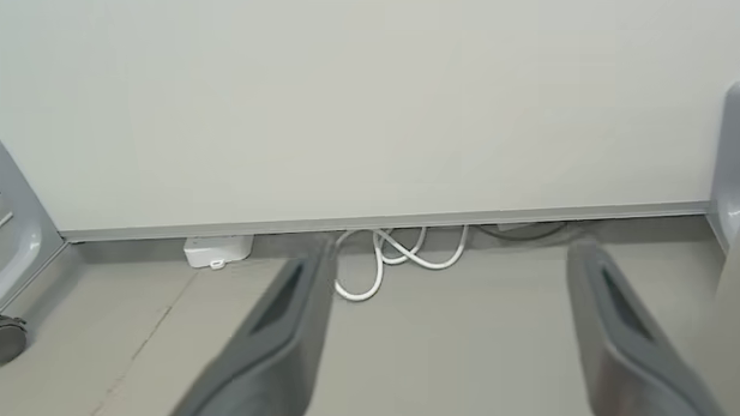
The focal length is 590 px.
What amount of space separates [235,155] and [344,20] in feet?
0.781

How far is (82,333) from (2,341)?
0.300 ft

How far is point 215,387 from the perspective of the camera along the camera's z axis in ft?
0.255

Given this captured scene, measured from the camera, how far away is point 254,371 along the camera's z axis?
0.256ft

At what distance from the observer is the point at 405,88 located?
0.677m

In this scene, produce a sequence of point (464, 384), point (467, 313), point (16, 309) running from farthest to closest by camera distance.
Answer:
point (16, 309) → point (467, 313) → point (464, 384)

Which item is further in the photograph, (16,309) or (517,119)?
(16,309)

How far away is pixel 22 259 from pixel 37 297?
0.272 feet

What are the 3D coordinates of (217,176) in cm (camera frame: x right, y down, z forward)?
(-19.8, -4.0, 80.9)

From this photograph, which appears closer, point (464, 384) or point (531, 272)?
point (464, 384)

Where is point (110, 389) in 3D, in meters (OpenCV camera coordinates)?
(-0.312, 0.221, 0.750)

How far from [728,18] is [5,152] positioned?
2.991 feet

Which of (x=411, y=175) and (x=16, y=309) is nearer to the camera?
(x=411, y=175)

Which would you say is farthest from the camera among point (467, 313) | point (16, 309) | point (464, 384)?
point (16, 309)

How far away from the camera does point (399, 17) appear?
2.066ft

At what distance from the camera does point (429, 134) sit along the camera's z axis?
2.312 feet

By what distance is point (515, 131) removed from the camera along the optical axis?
2.228 feet

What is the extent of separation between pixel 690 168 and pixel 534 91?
0.713 feet

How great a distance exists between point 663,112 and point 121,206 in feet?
2.389

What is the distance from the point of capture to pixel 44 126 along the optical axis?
2.674ft

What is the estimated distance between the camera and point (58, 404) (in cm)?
74.6

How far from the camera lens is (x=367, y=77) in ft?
2.225

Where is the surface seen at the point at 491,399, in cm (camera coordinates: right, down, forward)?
(12.9, 20.7, 61.3)
